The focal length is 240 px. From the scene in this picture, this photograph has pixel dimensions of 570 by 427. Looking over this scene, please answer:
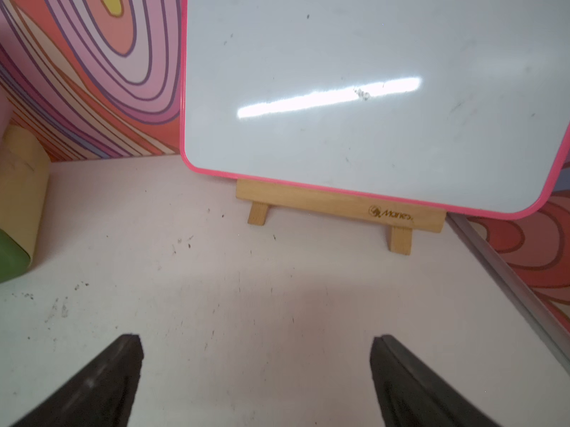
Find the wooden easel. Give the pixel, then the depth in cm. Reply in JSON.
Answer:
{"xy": [336, 207], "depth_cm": 23.9}

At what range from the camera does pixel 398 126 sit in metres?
0.227

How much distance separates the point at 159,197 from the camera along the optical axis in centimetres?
31.0

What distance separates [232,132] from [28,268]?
26.0cm

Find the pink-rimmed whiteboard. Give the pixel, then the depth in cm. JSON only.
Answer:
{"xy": [374, 92], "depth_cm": 22.4}

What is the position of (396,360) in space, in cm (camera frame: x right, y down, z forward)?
(3.6, 4.5, 8.3)

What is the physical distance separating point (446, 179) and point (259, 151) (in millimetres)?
175

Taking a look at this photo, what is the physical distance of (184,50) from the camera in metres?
0.241

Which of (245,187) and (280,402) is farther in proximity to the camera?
(245,187)

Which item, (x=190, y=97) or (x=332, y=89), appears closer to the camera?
(x=332, y=89)

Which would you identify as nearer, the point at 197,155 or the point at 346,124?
the point at 346,124

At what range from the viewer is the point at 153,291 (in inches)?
8.78

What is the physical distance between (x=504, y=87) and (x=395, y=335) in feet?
0.677

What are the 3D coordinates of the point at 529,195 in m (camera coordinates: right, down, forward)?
(0.205, -0.014, 0.226)

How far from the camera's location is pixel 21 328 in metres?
0.192

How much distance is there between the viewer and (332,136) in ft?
0.777

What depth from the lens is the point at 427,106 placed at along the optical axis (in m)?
0.221

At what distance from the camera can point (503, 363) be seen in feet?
0.663

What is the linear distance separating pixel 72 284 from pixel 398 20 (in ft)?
1.246
